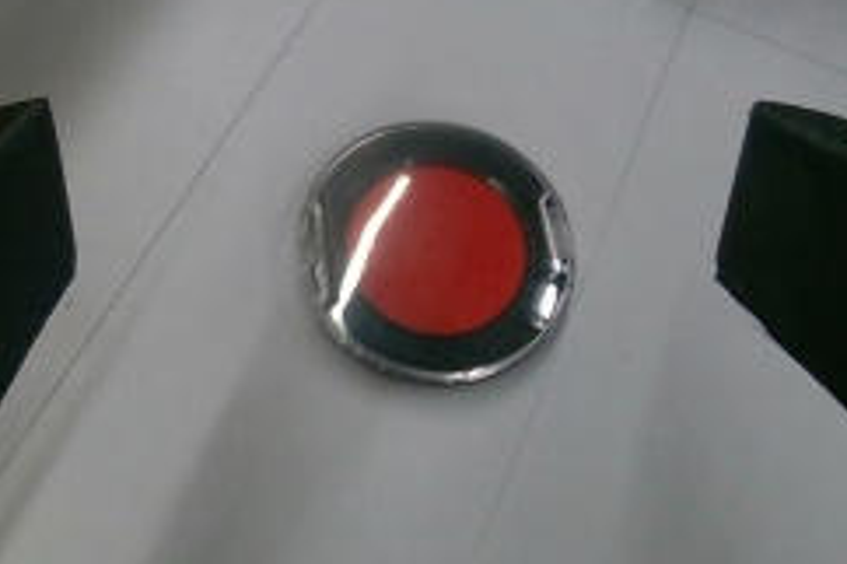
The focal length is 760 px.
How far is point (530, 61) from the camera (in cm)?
20.6
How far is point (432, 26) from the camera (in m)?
0.209
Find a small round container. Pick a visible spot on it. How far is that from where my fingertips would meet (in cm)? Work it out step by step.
Where the fingertips would meet: pixel (380, 170), depth ≈ 10.8 cm
Small round container: pixel (435, 246), depth ≈ 17.2 cm
Forward = object depth - fingertip depth = 17.2 - 10.8 = 6.4 cm
Right of the fingertips ≈ 1.5 cm
Down from the fingertips ≈ 1.4 cm
Straight-line distance = √(forward² + right² + down²) = √(6.4² + 1.5² + 1.4²) = 6.7 cm
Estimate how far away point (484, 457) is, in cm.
16.1
